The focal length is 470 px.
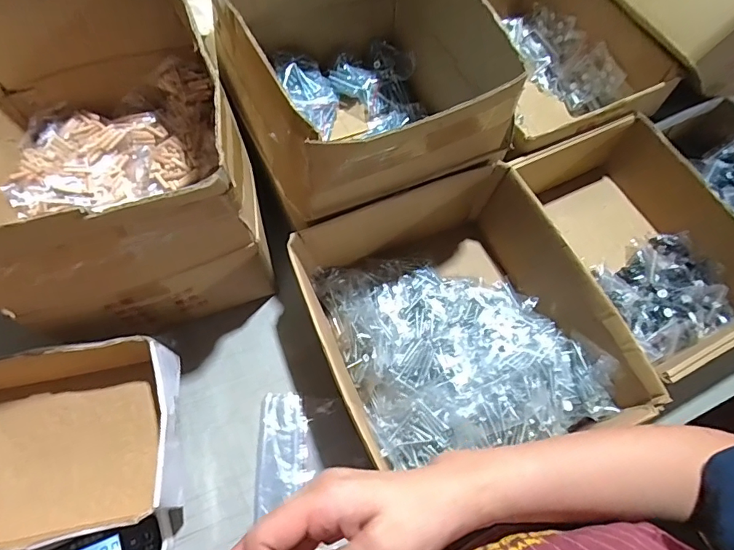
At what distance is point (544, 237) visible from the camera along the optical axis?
514 mm

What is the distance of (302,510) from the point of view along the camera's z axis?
0.260m

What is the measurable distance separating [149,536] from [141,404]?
128 millimetres

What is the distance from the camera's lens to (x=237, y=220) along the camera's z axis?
44.5 centimetres

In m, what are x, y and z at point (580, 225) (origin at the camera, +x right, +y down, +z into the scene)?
(0.294, -0.068, 0.646)

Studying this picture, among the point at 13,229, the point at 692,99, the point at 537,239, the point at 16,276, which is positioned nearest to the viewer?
the point at 13,229

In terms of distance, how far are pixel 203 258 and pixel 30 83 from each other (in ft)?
1.125

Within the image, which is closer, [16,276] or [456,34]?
[16,276]

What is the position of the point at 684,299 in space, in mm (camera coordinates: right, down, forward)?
(392, 30, 577)

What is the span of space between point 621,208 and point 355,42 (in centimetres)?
46.5

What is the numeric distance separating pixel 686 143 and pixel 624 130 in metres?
0.142

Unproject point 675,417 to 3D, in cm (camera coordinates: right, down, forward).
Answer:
(40.6, 18.7, 61.6)

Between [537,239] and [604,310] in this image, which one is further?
[537,239]

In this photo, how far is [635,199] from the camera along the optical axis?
0.653 meters

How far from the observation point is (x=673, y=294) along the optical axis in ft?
1.906

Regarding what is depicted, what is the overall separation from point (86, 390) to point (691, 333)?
69.0cm

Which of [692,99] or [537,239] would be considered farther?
[692,99]

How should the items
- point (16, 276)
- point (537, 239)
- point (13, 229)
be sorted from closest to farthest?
point (13, 229) < point (16, 276) < point (537, 239)

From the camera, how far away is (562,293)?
0.514 metres

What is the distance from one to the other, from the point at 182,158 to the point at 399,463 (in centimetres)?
43.8

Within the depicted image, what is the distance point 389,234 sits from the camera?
568 millimetres

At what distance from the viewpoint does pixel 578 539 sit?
0.296 m

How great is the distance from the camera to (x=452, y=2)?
0.537 metres
